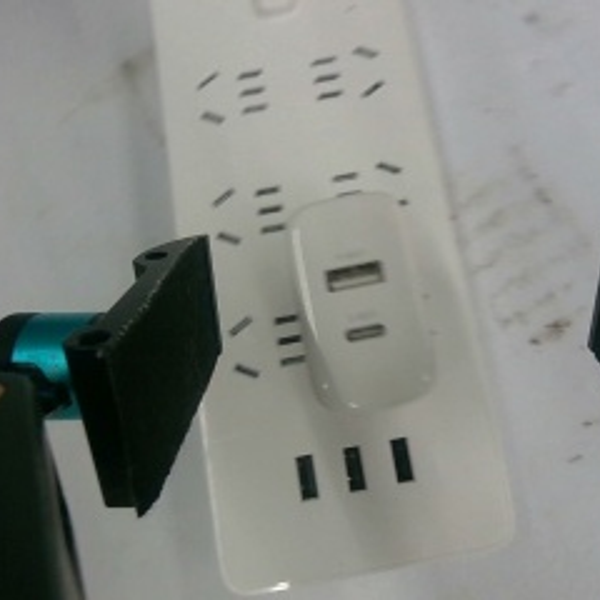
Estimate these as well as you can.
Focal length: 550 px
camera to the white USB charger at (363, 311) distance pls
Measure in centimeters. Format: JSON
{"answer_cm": 16.6}
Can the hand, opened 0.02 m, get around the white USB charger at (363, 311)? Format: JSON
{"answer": false}
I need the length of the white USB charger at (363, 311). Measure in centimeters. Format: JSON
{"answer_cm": 6.7}
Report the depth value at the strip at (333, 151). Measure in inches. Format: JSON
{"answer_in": 6.9}
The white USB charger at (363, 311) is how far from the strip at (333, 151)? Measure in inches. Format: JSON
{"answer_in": 2.1}
